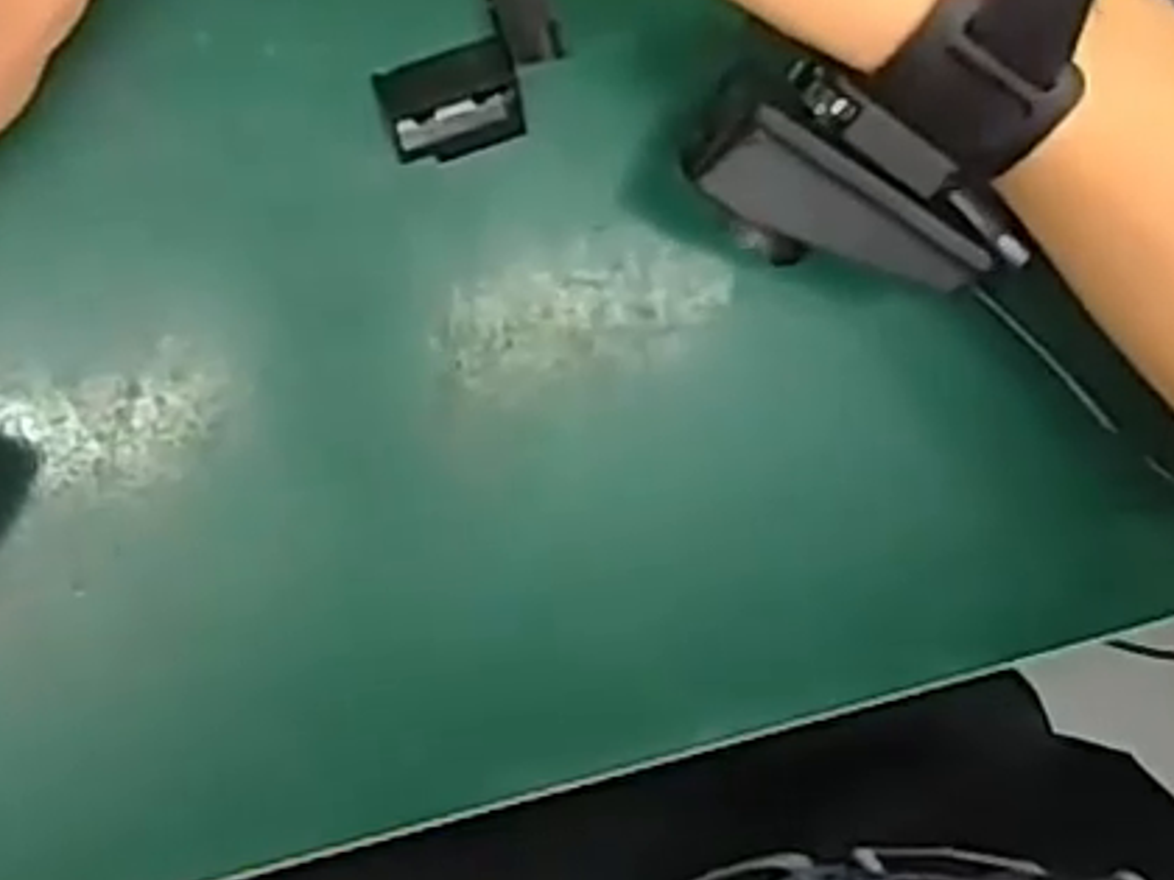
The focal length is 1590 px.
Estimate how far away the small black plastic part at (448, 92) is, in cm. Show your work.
Opposite edges: (382, 124), (521, 81)
Real size ≈ 3.5 cm
Size in the image = √((521 - 382)² + (124 - 81)²) = 145 px
Depth = focal length · real size / size in the image = 1590 · 3.5 / 145 = 38.4 cm
